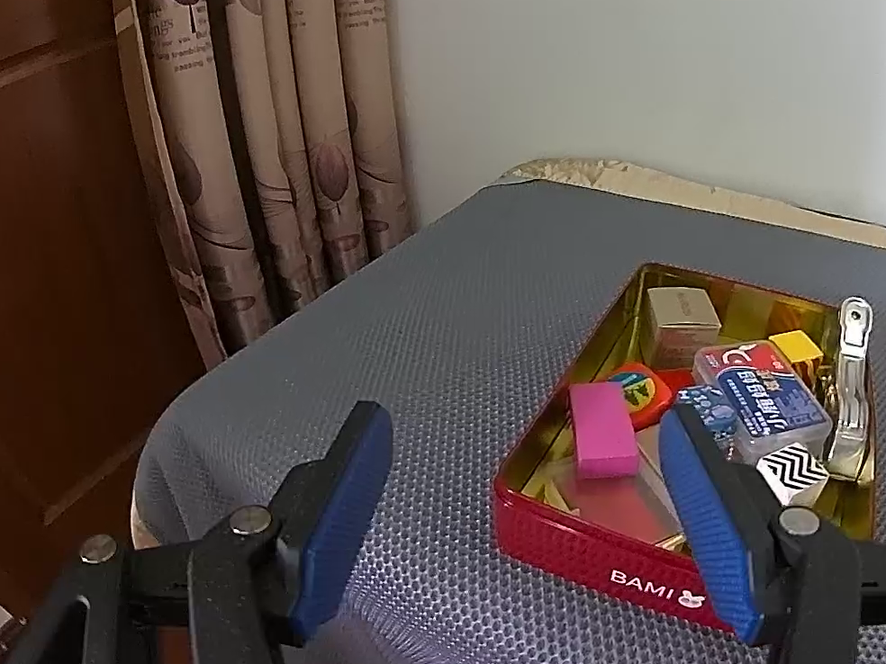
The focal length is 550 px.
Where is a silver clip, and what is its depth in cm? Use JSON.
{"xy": [855, 317], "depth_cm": 32.7}
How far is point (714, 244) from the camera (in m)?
0.553
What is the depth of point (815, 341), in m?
0.372
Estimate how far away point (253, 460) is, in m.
0.309
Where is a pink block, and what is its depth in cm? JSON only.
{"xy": [605, 447], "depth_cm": 26.5}
